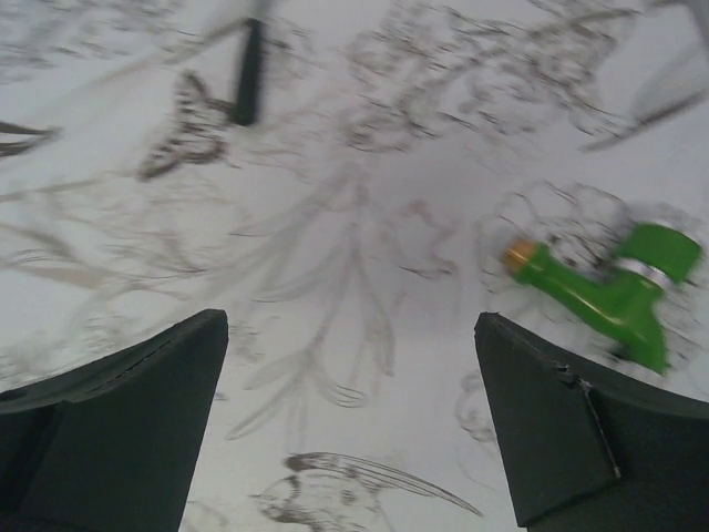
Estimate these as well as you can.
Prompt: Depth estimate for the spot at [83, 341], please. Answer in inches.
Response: 10.5 in

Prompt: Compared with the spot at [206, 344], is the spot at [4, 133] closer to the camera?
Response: no

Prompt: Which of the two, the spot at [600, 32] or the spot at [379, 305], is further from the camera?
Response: the spot at [600, 32]

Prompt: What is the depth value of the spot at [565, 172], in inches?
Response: 10.9 in

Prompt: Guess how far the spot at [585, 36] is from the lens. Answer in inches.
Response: 11.9 in

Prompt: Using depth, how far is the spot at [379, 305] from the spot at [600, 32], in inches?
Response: 9.7 in

